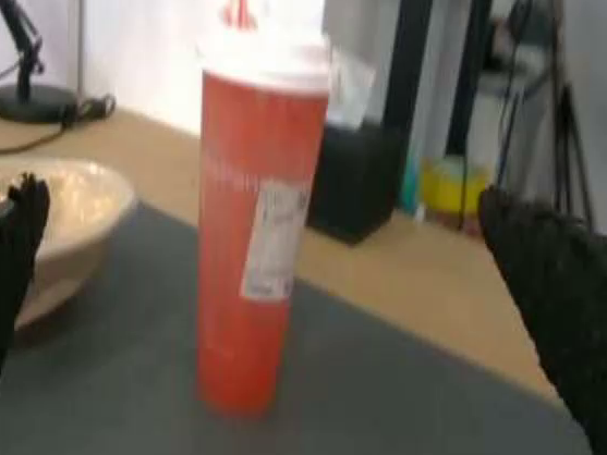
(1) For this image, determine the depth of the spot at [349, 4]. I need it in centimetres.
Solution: 80.5 centimetres
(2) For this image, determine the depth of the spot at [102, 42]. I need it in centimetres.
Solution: 94.7 centimetres
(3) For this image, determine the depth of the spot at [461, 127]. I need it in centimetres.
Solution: 135.8 centimetres
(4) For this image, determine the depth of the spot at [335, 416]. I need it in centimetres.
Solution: 36.2 centimetres
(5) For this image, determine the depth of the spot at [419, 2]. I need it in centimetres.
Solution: 83.2 centimetres
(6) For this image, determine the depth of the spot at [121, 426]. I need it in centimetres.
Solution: 31.4 centimetres
